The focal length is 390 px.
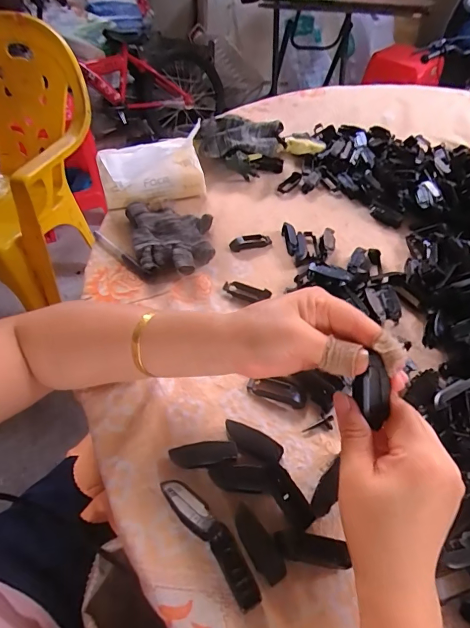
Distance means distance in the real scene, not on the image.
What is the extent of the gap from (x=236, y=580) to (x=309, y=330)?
0.18 metres

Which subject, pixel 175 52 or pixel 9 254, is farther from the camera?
pixel 175 52

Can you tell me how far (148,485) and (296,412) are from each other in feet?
0.47

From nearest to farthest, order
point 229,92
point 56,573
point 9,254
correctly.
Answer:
point 56,573, point 9,254, point 229,92

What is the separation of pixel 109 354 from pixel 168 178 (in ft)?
0.96

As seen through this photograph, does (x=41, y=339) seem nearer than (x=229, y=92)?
Yes

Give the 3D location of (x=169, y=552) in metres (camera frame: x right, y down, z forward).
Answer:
(-0.048, 0.175, 0.289)

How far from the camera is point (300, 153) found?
642mm

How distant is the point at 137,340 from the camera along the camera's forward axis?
12.44 inches

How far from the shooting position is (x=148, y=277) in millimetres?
454

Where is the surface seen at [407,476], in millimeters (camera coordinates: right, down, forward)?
(99, 93, 225)

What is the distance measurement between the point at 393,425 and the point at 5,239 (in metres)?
1.04

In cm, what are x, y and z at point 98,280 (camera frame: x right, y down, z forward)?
(-15.9, -3.8, 45.4)

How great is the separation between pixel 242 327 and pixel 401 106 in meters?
0.76

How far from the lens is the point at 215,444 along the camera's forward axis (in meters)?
0.33

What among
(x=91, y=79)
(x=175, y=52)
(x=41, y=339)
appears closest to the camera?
(x=41, y=339)

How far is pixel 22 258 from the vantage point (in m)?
1.03

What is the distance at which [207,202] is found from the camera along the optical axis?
55.7cm

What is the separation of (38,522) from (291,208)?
0.53 meters

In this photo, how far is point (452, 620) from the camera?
273mm

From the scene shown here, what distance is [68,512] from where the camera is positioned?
50.3cm

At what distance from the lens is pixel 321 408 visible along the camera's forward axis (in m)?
0.37

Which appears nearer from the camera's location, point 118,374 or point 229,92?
point 118,374
